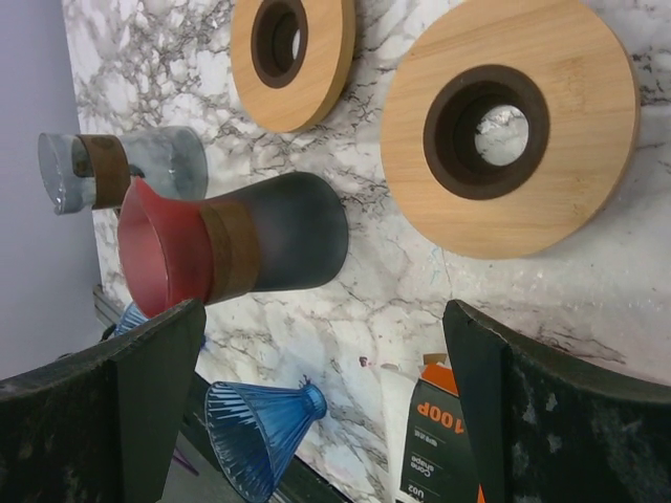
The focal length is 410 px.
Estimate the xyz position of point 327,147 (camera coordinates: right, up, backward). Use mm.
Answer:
(-8, 78, -298)

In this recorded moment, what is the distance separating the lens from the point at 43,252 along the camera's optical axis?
0.752 meters

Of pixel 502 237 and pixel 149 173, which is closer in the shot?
pixel 502 237

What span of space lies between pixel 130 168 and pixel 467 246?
1.034 ft

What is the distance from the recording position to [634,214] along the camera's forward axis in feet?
0.577

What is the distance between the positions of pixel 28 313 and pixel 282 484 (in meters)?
0.625

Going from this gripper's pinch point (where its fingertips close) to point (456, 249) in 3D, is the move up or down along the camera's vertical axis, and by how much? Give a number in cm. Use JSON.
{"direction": "up", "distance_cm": 2.2}

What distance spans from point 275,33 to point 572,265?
24.3cm

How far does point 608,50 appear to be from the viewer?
151 millimetres

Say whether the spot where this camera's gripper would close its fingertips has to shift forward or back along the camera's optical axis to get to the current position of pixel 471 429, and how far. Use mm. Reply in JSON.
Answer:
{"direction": "back", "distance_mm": 30}

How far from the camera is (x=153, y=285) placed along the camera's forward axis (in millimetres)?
263

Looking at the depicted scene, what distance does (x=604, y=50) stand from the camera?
0.152 m

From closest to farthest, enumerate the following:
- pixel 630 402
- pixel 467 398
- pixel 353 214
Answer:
pixel 630 402
pixel 467 398
pixel 353 214

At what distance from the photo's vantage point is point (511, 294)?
22.2 centimetres

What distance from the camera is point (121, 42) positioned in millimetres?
515

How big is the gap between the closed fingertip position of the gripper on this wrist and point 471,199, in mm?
99

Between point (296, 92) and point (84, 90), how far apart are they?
1.826 feet

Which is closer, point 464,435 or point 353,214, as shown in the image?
point 464,435

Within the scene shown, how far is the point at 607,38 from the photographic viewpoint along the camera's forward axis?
15.1 cm

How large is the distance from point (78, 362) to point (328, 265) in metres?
0.210

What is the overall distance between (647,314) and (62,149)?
16.69 inches

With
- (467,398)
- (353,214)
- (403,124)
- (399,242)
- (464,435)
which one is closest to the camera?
(467,398)

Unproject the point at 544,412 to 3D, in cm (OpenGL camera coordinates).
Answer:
(3.9, -3.0, -7.6)

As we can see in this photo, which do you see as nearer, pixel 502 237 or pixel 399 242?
pixel 502 237

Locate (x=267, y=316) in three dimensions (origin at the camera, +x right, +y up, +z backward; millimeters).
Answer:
(-68, -60, -393)

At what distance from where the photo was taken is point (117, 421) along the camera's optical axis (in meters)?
0.091

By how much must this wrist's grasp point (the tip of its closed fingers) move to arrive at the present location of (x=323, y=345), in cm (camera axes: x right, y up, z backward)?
(-0.7, -5.6, -19.4)
